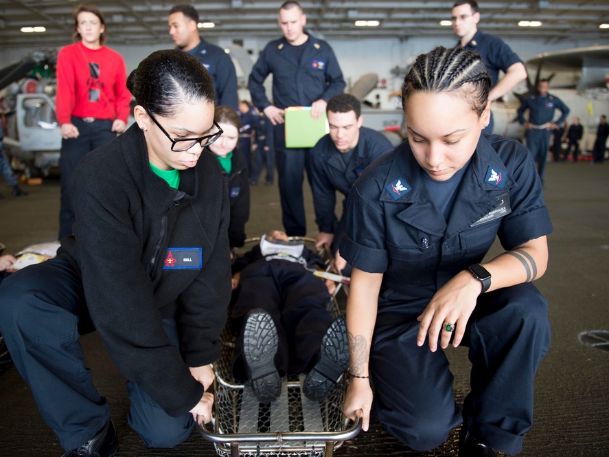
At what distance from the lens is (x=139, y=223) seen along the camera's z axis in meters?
1.18

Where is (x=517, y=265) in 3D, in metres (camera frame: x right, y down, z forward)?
(0.59, 0.10, 1.18)

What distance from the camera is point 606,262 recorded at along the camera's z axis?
127 inches

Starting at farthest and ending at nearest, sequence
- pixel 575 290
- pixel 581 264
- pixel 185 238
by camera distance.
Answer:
pixel 581 264 > pixel 575 290 > pixel 185 238

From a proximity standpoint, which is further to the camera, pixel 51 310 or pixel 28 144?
pixel 28 144

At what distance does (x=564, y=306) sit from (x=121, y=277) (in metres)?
2.47

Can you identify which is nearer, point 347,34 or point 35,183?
point 35,183

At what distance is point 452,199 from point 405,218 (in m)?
0.18

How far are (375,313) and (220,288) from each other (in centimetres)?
51

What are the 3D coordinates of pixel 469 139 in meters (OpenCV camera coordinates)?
(0.42, -0.22, 1.07)

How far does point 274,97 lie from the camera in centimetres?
373

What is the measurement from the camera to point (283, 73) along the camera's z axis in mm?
3572

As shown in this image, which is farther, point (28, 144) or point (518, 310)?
point (28, 144)

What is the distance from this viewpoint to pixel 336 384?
1.40m

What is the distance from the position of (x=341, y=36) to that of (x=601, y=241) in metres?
16.4

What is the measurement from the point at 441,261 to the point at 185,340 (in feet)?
2.83

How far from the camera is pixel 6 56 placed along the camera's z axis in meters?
17.9

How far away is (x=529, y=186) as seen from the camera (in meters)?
1.28

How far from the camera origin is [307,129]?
11.1ft

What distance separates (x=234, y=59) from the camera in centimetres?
945

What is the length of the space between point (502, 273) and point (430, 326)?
9.8 inches

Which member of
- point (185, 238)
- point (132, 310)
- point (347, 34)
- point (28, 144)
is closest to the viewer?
point (132, 310)

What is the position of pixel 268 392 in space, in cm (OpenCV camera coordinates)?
(-12, 55, 140)
